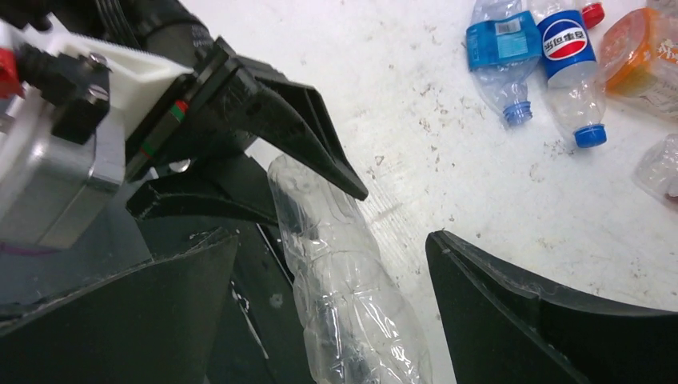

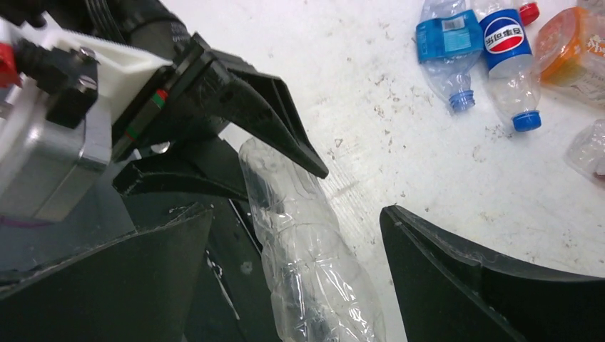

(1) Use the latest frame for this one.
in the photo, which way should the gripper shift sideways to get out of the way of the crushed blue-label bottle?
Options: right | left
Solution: left
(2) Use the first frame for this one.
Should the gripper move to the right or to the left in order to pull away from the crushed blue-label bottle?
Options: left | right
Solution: left
